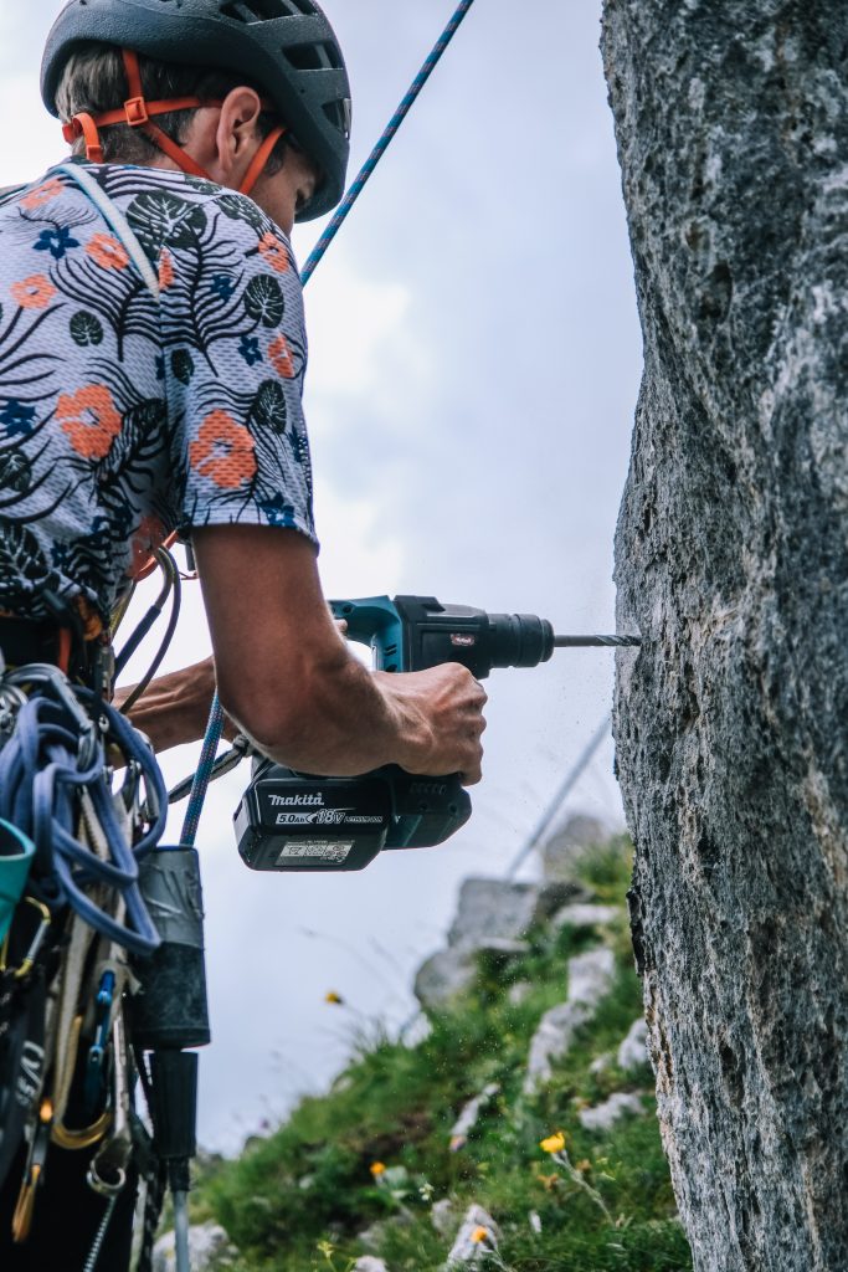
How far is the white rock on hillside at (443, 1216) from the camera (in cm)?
541.0
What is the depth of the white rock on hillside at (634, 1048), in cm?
604.3
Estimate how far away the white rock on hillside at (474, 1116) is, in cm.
646.5
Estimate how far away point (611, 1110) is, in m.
5.590
